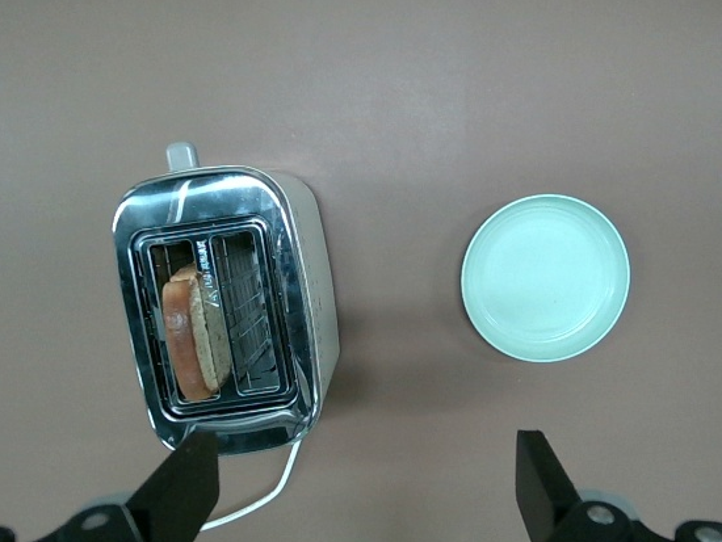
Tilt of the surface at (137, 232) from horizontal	7°
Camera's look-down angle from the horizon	81°
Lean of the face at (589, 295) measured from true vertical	87°
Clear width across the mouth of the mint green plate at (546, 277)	18 centimeters
